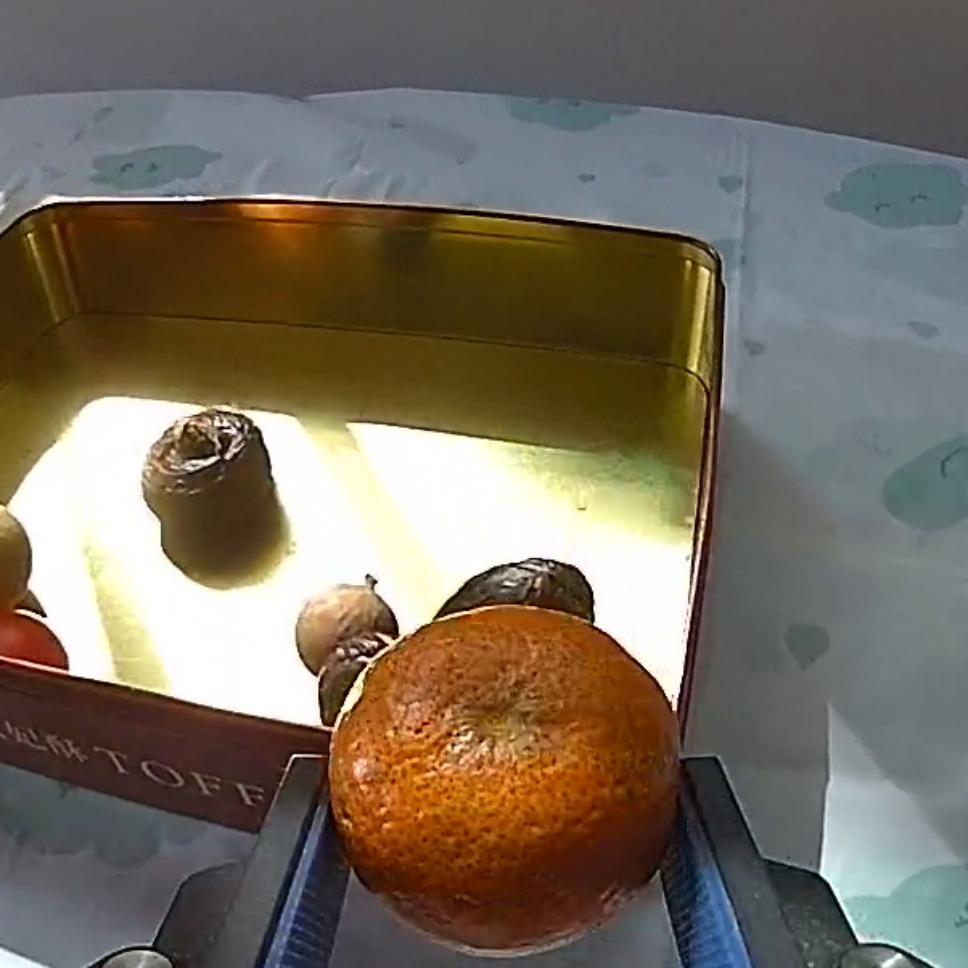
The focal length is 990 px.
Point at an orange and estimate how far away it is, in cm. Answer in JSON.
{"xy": [504, 758], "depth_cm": 10.0}
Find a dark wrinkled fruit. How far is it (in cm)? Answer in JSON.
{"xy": [557, 576], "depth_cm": 21.3}
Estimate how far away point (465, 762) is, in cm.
10.1
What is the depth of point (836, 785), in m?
0.209
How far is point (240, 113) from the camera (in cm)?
45.7
